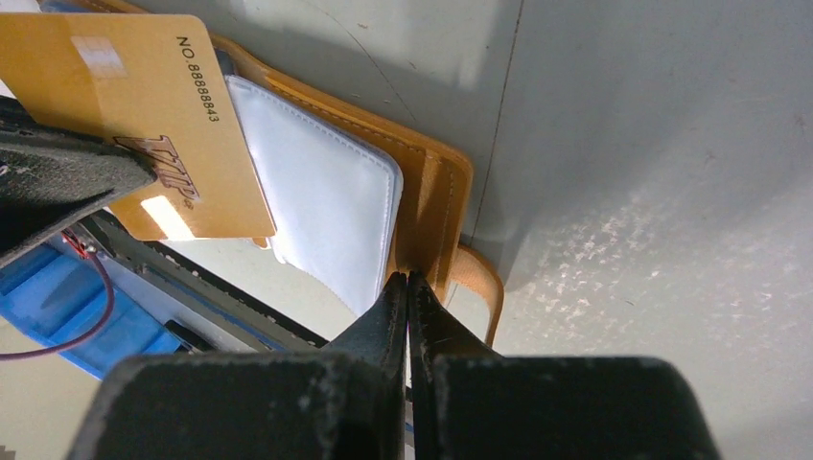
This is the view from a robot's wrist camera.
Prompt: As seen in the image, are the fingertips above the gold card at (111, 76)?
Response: no

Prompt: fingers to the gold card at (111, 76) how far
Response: 10.6 cm

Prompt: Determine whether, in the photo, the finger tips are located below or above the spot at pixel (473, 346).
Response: above

